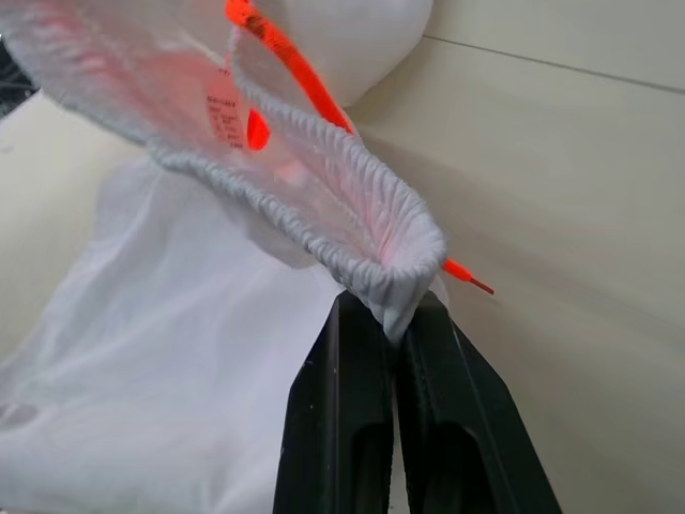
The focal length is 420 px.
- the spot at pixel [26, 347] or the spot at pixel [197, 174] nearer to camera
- The spot at pixel [197, 174], I think.
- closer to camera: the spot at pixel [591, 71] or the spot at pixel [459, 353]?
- The spot at pixel [459, 353] is closer.
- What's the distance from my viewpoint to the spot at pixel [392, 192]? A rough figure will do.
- Approximately 7 cm.
